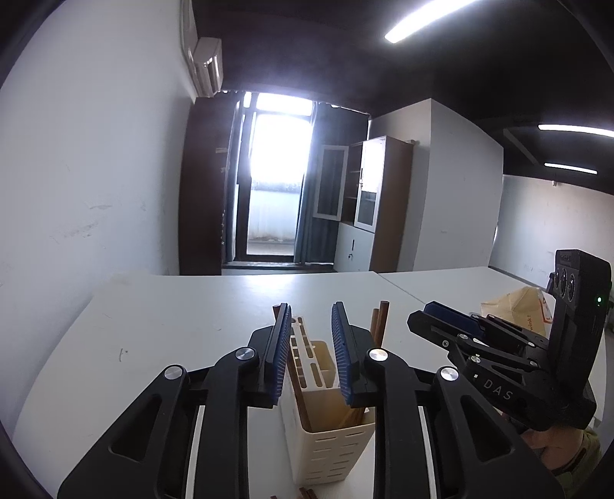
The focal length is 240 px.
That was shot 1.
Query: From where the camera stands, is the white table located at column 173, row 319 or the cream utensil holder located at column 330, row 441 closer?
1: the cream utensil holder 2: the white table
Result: 1: the cream utensil holder
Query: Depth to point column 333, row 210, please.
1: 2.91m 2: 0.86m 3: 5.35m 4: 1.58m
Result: 1: 2.91m
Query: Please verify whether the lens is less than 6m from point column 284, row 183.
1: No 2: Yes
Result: 2: Yes
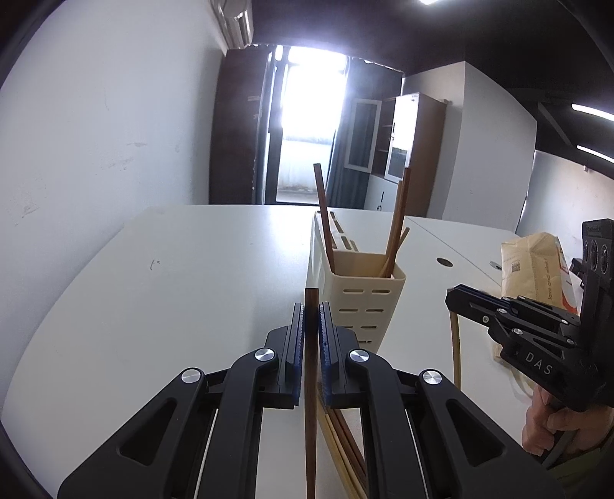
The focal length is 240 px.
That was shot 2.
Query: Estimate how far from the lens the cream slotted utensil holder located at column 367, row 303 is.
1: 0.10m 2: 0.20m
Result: 2: 0.20m
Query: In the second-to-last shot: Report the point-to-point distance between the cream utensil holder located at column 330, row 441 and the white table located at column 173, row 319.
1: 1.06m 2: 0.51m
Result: 2: 0.51m
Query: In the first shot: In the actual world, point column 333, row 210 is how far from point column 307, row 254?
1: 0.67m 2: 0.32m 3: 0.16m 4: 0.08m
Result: 1: 0.67m
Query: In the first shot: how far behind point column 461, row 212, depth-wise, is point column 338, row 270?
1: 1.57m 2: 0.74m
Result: 2: 0.74m
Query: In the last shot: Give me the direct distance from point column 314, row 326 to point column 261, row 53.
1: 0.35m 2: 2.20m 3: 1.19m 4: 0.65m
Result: 2: 2.20m
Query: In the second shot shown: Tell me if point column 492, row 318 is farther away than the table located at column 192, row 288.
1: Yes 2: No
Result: 2: No
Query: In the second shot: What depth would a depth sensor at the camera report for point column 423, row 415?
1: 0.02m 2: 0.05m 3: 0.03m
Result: 2: 0.05m
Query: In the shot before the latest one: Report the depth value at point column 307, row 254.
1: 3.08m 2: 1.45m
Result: 1: 3.08m
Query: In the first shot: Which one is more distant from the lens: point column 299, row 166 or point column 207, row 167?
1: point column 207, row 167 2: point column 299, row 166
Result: 2: point column 299, row 166
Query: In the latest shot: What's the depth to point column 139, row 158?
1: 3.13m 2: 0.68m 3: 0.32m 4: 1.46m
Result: 2: 0.68m
